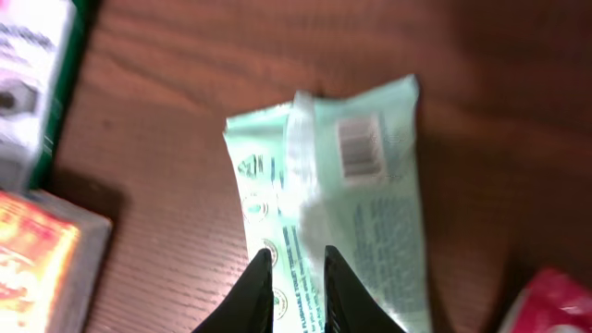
Q: The red packet @ (551, 309), relative to the gripper: left side or right side?
A: right
Q: Up-down offset from the TCP line to the red packet @ (551, 309), per the wrist camera in cm? Number only. Use signs: + is up.
A: -1.7
